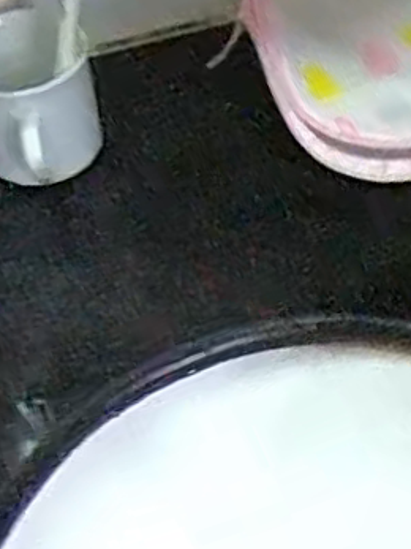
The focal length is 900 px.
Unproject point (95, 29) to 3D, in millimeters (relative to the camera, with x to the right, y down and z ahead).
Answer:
(-75, -168, 614)

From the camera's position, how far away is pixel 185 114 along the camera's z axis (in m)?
0.59

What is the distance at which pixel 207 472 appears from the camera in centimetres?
49.6

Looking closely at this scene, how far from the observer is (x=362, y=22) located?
58.1 centimetres

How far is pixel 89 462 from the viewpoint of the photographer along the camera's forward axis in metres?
0.49

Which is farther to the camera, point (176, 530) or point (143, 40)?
point (143, 40)

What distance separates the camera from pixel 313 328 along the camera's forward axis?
472mm

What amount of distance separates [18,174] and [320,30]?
0.700 ft

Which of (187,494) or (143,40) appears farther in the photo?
(143,40)

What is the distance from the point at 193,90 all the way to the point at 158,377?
21.4 cm

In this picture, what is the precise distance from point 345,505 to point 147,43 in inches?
13.75

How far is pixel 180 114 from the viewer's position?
23.09 inches

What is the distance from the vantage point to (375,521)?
48.8cm

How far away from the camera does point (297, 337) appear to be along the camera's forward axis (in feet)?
1.55

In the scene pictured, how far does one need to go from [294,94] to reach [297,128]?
2.5 centimetres

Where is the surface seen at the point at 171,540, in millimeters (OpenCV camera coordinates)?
(-18, 146, 499)

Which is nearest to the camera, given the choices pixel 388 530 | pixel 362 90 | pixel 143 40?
pixel 388 530

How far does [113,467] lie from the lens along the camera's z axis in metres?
0.49

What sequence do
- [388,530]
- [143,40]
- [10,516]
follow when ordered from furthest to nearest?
1. [143,40]
2. [388,530]
3. [10,516]

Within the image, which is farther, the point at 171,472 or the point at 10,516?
the point at 171,472

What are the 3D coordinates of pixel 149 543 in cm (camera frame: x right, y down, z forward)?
(-3.0, 14.7, 49.8)

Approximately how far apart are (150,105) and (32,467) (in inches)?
10.09

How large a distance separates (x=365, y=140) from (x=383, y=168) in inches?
0.78
